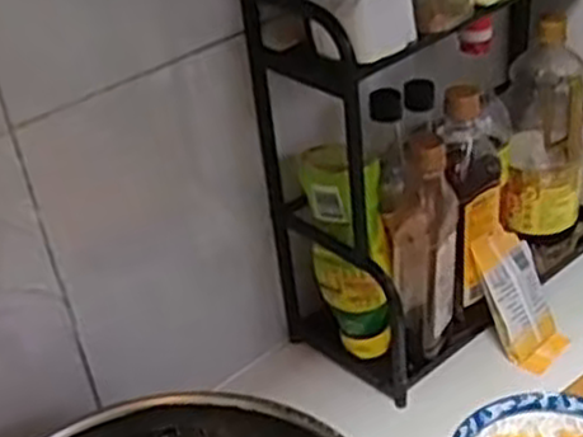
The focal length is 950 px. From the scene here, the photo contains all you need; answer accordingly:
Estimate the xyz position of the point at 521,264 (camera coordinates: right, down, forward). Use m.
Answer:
(0.238, 0.049, 0.962)

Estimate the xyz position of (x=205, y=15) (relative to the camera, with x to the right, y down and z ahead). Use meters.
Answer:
(-0.067, -0.162, 0.815)

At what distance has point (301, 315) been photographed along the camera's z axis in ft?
3.26

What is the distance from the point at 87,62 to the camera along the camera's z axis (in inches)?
29.55

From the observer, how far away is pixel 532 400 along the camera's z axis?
2.754 feet

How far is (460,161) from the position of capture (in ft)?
2.99

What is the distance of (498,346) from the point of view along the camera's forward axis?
97.5cm

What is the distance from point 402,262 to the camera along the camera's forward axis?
904 mm

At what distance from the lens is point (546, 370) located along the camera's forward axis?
968 millimetres

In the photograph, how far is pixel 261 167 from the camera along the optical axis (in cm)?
91.6

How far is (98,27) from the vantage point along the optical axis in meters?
0.75
